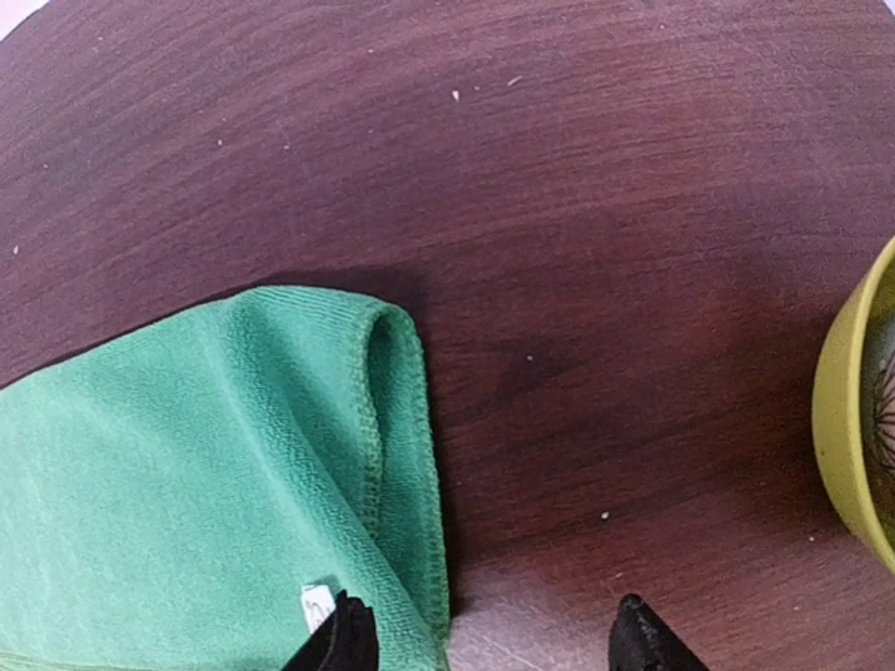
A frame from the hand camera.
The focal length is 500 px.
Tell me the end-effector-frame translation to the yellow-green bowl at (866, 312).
9.3 cm right, 5.6 cm up and 3.3 cm forward
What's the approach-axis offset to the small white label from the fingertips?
about 3.7 cm
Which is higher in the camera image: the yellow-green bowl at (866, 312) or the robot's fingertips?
the yellow-green bowl at (866, 312)
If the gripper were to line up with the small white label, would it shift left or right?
left
